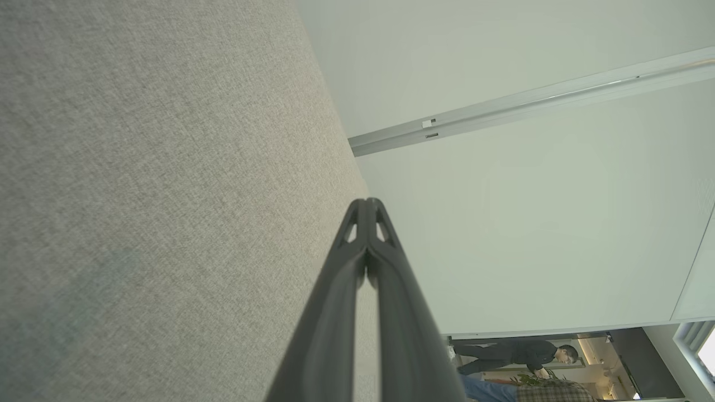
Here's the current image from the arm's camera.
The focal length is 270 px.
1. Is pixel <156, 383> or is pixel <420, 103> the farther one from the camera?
Pixel <420, 103>.
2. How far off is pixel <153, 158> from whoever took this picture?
13.9 centimeters.
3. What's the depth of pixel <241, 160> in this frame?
19.8 centimeters.
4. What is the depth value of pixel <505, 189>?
74.5 centimeters.
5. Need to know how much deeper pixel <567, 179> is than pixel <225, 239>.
51.4 centimeters.
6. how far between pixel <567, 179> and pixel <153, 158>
84.6 centimeters.
